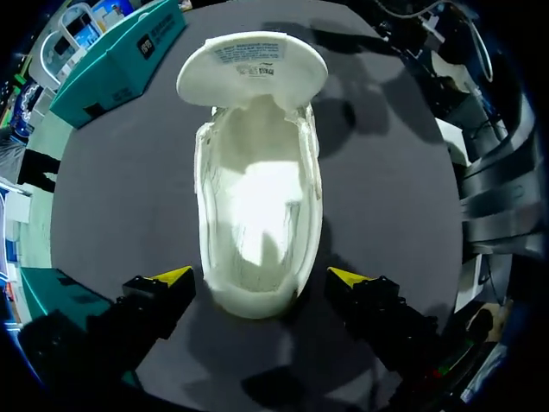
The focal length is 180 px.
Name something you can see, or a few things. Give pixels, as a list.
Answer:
- shoe (258, 197)

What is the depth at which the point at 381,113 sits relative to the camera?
0.232 meters

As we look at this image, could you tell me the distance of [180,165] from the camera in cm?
21.8

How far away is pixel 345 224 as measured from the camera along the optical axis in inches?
7.99

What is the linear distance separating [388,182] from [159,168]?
318 millimetres

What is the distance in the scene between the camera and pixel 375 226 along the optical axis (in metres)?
0.202

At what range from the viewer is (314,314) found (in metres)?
0.185

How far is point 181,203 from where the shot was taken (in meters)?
0.209

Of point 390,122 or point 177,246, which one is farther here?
point 390,122

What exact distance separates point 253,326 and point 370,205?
8.12 inches

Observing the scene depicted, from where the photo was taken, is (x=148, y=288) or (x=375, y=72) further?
(x=375, y=72)

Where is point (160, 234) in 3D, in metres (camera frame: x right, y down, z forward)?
(-0.146, 0.037, 0.202)

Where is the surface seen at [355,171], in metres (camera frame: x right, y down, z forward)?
(0.103, -0.044, 0.214)

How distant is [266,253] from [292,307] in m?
0.073

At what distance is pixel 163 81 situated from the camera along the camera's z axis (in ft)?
0.831

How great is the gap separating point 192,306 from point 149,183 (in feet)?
0.579

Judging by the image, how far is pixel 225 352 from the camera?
174mm

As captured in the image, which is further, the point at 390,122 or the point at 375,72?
the point at 375,72
